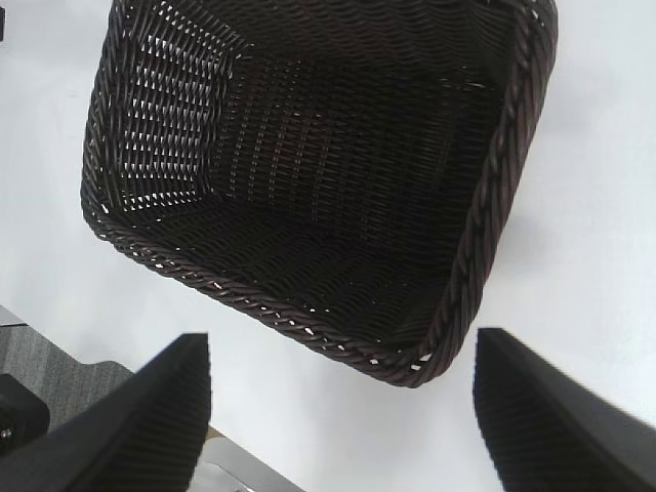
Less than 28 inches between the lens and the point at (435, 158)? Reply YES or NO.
YES

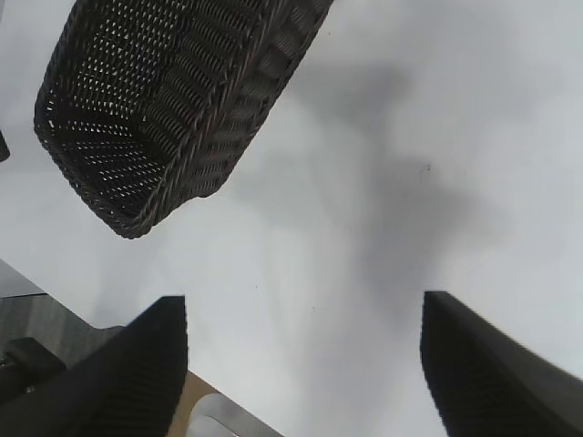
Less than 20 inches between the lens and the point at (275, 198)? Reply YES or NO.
YES

